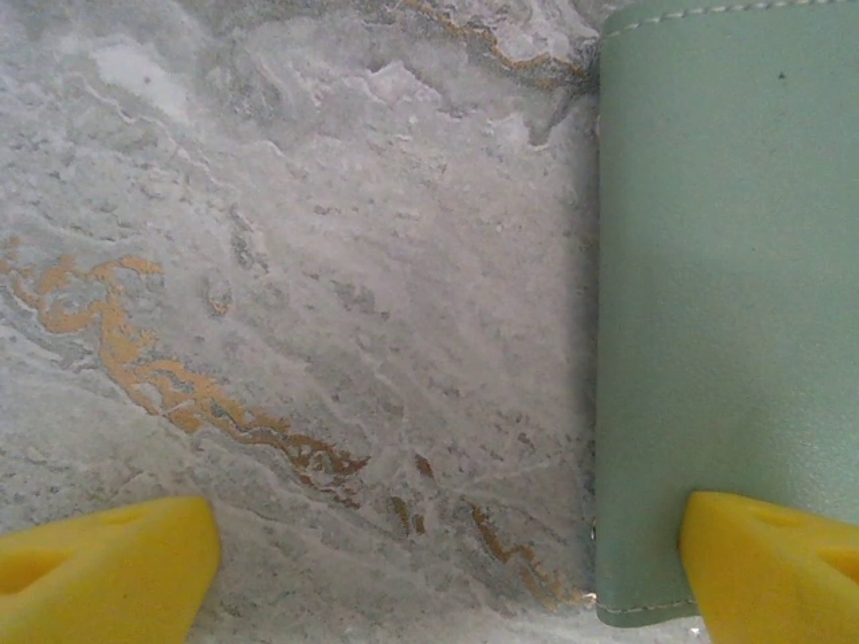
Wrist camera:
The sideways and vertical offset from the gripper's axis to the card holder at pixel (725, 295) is 0.04 meters to the right and 0.04 meters up.
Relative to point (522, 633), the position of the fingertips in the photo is higher.
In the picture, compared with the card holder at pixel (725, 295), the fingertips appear lower.
